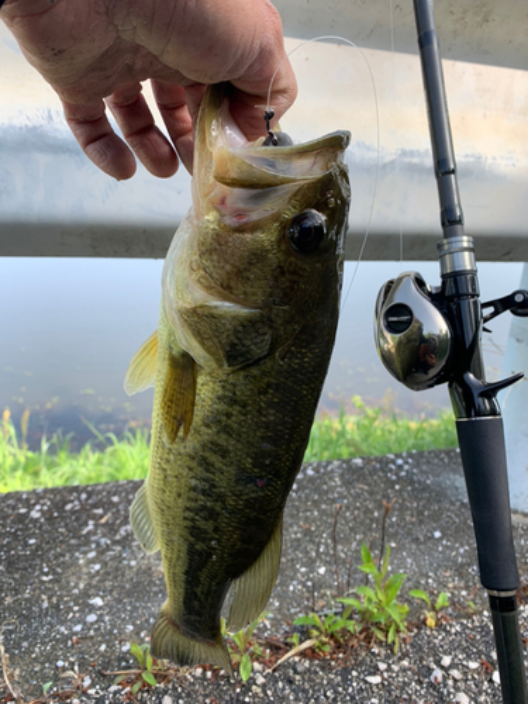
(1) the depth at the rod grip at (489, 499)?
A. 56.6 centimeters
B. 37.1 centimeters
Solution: B
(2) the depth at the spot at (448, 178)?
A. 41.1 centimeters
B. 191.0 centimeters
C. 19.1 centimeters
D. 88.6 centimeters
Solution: A
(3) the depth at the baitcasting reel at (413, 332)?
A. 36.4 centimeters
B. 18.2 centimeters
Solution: A
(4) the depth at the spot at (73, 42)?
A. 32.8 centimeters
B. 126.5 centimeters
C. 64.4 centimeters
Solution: A
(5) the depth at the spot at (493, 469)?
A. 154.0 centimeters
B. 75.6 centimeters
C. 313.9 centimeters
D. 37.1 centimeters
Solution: D
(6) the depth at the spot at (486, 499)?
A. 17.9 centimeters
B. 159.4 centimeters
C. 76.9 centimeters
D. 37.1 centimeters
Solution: D
